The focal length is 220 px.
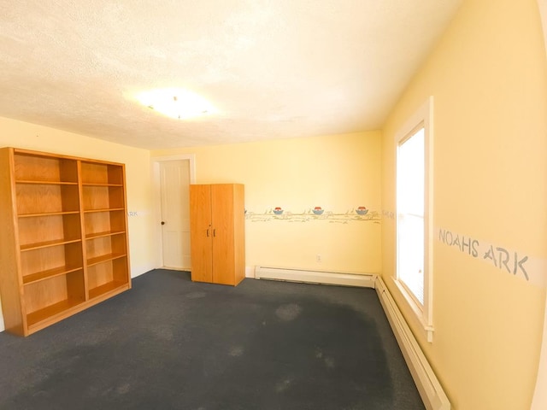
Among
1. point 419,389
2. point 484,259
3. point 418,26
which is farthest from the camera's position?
point 419,389

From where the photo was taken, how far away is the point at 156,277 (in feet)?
14.0

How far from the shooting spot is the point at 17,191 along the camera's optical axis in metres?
2.64

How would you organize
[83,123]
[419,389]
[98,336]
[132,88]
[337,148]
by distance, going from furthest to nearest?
[337,148]
[83,123]
[98,336]
[132,88]
[419,389]

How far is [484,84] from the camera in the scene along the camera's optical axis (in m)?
1.03

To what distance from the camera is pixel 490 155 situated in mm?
990

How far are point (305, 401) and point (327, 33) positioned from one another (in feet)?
8.19

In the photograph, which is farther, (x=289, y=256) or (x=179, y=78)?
(x=289, y=256)

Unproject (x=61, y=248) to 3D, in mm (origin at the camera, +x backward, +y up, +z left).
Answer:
(-3127, -614, 2953)

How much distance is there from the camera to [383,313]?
2812 mm

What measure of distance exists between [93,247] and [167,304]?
1613 mm

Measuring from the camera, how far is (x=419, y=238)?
2076 mm

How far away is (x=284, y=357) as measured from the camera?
82.0 inches

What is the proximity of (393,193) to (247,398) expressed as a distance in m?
2.53

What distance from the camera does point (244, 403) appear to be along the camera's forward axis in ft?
5.32

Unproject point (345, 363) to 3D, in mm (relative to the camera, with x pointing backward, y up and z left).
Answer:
(-1989, -1408, -641)

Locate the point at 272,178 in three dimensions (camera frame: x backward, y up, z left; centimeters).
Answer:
(-402, 48, 2)

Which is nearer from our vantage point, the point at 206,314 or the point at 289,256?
the point at 206,314

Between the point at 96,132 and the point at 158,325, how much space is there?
2.86m

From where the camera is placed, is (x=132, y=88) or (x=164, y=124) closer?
(x=132, y=88)

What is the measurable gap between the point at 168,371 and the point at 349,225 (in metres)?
3.00

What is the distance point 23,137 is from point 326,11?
3.76 meters

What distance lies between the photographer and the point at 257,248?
414 cm
